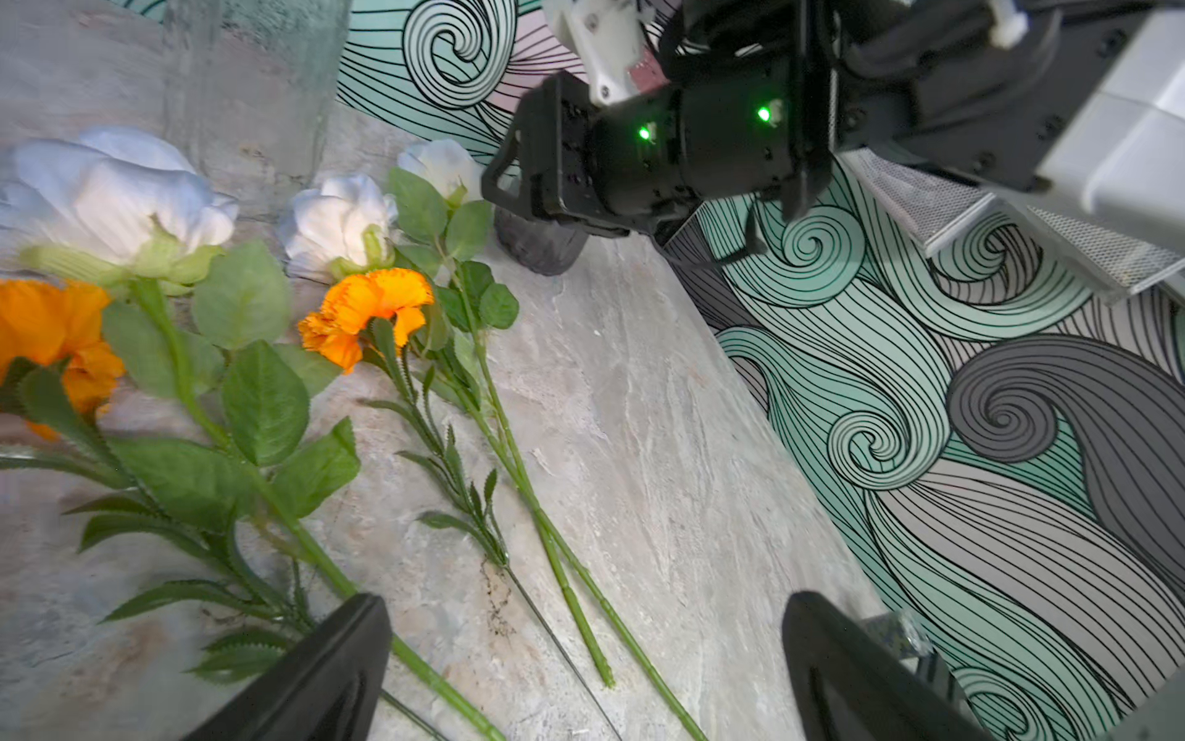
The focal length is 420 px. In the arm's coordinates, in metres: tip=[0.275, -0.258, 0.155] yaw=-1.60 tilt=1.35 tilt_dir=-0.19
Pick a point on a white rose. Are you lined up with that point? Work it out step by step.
White rose: at (108, 209)
Where the gripper would land if lowered vertically: (378, 731)
Gap right in the image: about -0.180 m
Gap up in the image: about 0.136 m
Image right, in the arm's axes = (cos(yaw), sin(yaw)) = (cos(-1.60), sin(-1.60)) = (-0.029, -1.000)
Image up, in the arm's axes = (-sin(yaw), cos(yaw)) = (1.000, -0.029)
Move = gap right * image right + gap up * image up = -0.180 * (-0.029, -1.000) + 0.136 * (1.000, -0.029) = (0.141, 0.176) m
New position = tip + move = (0.275, -0.258) + (0.141, 0.176) = (0.416, -0.082) m
Length of the move = sqrt(0.141^2 + 0.176^2) = 0.226 m
Lined up (within 0.02 m)? 0.226 >= 0.02, so no
